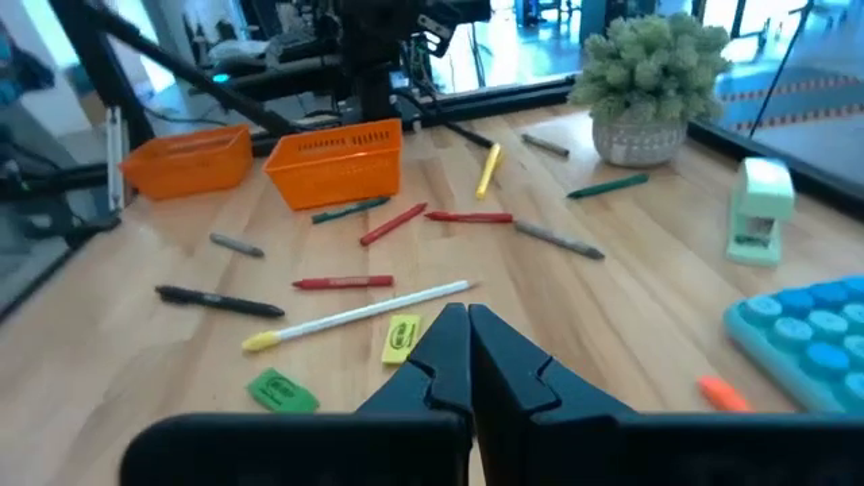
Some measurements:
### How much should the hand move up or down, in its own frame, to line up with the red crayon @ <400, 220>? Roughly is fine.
The up/down offset of the red crayon @ <400, 220> from the tool axis, in the end effector's frame, is 7 cm down.

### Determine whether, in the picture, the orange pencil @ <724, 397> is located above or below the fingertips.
In the picture, the orange pencil @ <724, 397> is below the fingertips.

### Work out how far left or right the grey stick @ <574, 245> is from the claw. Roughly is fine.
My estimate is 11 cm right.

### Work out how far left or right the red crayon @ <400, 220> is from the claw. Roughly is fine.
My estimate is 4 cm left.

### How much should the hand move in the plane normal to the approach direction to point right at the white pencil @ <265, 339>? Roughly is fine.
The in-plane displacement from the gripper axis to the white pencil @ <265, 339> amounts to 13 cm left and 12 cm down.

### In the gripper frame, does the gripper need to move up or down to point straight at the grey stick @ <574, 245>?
To aim directly at the grey stick @ <574, 245>, the end effector must shift, in its own frame, down.

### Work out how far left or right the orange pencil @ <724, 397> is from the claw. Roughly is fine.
My estimate is 14 cm right.

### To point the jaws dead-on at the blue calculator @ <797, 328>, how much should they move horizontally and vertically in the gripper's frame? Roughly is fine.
Move the gripper 19 cm right and 7 cm down.

